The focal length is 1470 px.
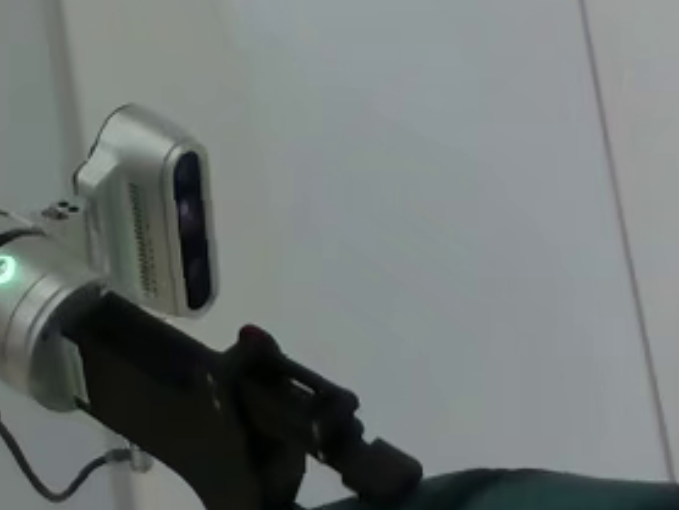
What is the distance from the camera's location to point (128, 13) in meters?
1.269

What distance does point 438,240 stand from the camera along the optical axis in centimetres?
93.1

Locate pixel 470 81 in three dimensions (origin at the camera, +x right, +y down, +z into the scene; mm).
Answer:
(76, -102, 891)

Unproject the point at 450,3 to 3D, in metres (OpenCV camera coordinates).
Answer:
(0.065, -0.149, 0.899)

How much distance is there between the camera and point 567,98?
0.823 meters

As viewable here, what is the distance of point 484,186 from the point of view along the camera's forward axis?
88.8cm

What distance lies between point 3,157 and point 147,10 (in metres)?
0.278

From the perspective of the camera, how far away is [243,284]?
1.144m

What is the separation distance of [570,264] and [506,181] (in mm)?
68

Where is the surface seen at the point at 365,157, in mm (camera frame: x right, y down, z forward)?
(17, -65, 988)

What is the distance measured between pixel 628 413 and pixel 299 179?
1.104 feet

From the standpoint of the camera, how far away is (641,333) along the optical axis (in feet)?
2.620

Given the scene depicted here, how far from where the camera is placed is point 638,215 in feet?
2.591

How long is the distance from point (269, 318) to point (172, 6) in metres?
0.274

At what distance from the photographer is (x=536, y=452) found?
0.876m

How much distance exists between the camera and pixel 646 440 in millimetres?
803

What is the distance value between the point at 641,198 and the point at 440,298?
0.597 feet
